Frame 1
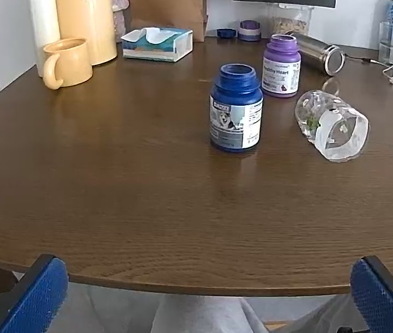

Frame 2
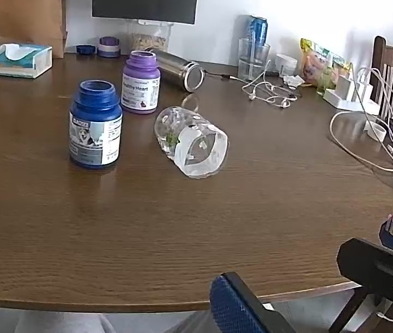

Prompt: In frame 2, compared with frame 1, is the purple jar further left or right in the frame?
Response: Left

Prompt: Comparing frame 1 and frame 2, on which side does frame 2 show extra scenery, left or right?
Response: Right

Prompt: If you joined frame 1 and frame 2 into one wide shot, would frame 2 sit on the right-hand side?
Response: Yes

